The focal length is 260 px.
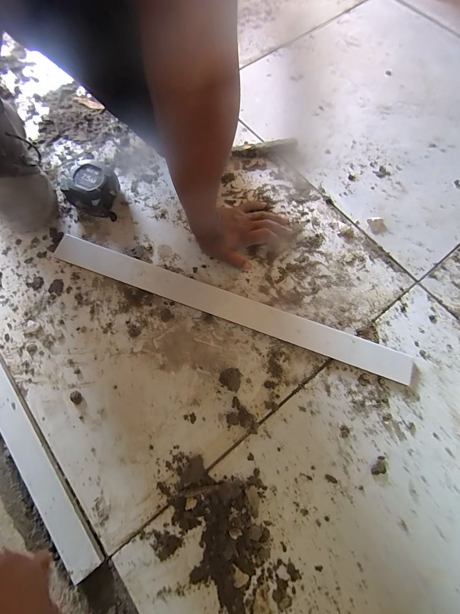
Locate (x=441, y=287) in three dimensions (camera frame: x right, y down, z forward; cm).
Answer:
(36.5, -3.4, 44.7)

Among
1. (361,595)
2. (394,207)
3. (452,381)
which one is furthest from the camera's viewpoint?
(394,207)

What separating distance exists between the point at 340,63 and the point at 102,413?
36.39 inches

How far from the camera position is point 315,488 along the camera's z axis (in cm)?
35.2

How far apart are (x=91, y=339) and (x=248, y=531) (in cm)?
34.6

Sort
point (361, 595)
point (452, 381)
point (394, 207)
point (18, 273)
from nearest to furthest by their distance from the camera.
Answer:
point (361, 595) → point (452, 381) → point (18, 273) → point (394, 207)

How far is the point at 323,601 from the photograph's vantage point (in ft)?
1.03

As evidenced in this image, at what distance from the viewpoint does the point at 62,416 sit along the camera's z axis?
1.240ft

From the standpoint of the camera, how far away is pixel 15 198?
17.12 inches

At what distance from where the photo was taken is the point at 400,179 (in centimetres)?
51.6

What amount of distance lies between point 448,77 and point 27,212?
1.01 meters

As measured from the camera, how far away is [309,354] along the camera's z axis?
16.05 inches

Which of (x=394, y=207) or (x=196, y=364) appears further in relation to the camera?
(x=394, y=207)

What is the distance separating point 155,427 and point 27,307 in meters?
0.29

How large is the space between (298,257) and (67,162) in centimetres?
50.2

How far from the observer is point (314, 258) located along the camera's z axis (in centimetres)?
46.0

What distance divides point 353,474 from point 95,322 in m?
0.44

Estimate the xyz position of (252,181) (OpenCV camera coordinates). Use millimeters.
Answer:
(44, -250, 517)

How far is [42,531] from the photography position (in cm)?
33.0

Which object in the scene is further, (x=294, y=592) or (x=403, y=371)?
(x=403, y=371)

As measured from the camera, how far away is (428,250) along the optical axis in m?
0.47

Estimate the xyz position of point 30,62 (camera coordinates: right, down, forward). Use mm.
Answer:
(-474, -581, 618)
